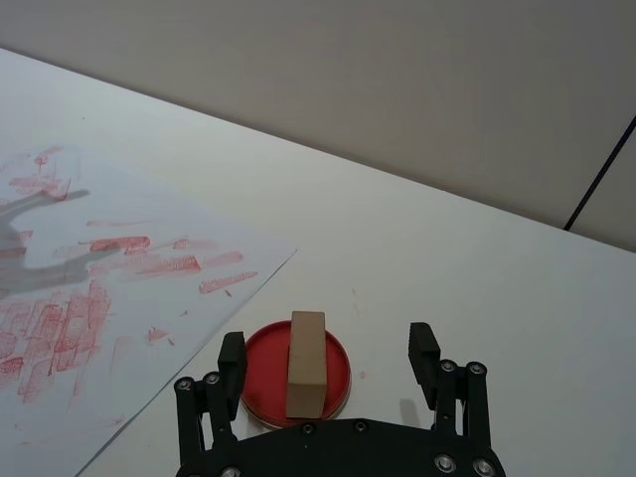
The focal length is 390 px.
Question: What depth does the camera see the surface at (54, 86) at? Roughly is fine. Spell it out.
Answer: Four hundred eighty-eight millimetres

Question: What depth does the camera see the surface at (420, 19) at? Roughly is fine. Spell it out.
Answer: Three hundred thirty-nine millimetres

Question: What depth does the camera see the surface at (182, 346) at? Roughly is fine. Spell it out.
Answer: Two hundred thirty-six millimetres

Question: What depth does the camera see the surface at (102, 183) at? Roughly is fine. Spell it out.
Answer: Three hundred fifty-one millimetres

